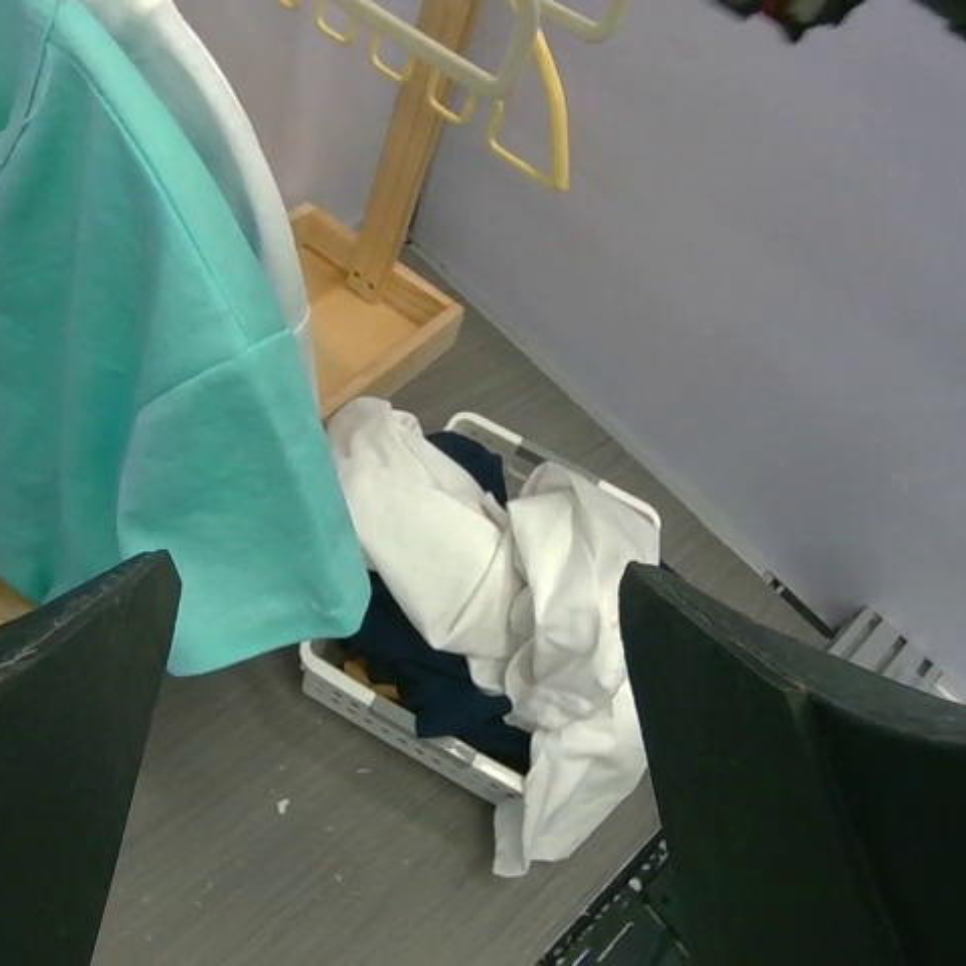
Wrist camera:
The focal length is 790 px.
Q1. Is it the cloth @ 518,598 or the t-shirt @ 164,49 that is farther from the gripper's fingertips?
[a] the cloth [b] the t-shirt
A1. a

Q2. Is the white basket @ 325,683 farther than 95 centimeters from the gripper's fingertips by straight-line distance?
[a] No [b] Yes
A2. a

